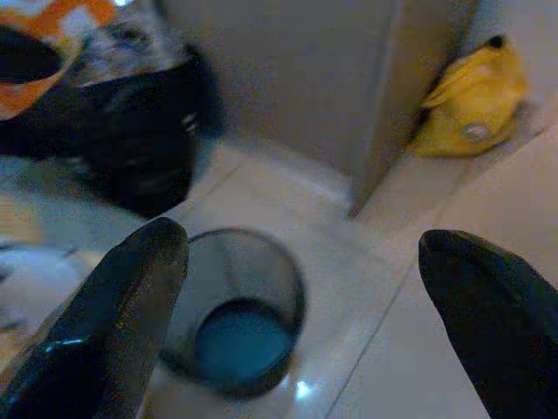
Behind point (423, 278), at a greater camera distance, sits point (267, 140), by 0.908 metres.
Weighing point (394, 297) against point (437, 141) for camera distance, the nearer is point (394, 297).
Judging by eye, point (155, 223) is 0.090 metres from the camera.
Between point (267, 140) and point (423, 278), the distance is 0.934 metres.
The depth of point (439, 268) is 0.092 metres.
The distance between the camera and point (202, 218) comes out to 0.929 metres.
